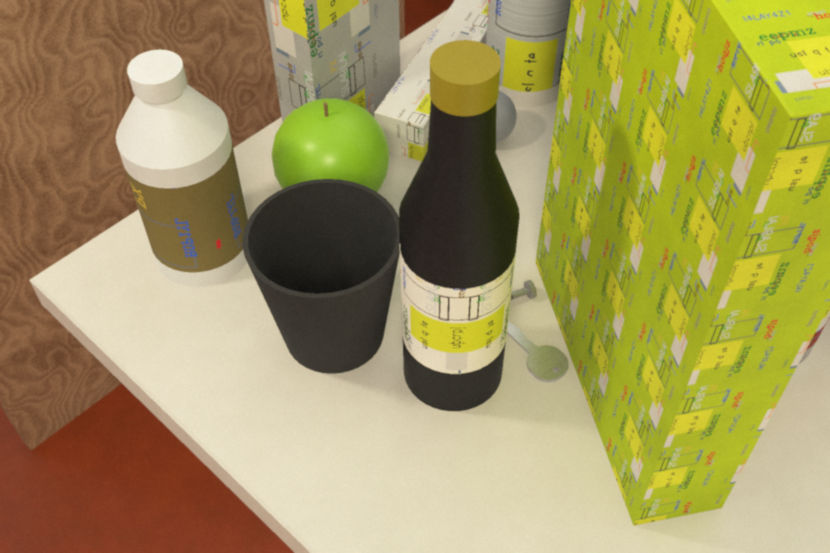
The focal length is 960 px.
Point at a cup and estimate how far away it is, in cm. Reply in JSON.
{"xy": [326, 257], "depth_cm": 59.6}
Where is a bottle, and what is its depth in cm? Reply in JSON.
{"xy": [458, 238], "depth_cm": 45.3}
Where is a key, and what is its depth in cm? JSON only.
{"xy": [540, 357], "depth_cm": 58.6}
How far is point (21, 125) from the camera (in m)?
1.002
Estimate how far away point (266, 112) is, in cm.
127.8
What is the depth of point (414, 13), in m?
1.913
